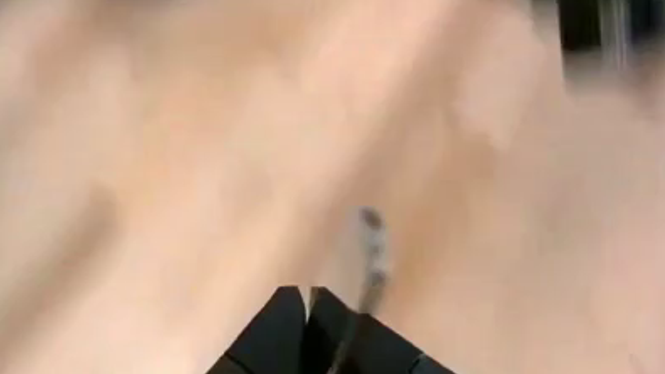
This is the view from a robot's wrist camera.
1. What distance is the surface at <128, 76> from the camera at?
Roughly 16.3 inches from the viewpoint.
2. What distance is the surface at <125, 174> from the camera at?
Roughly 14.4 inches from the viewpoint.
3. What distance is the surface at <462, 170> from the camera at?
Roughly 15.6 inches from the viewpoint.
4. What distance is the surface at <26, 324> from the camera at?
Roughly 11.9 inches from the viewpoint.
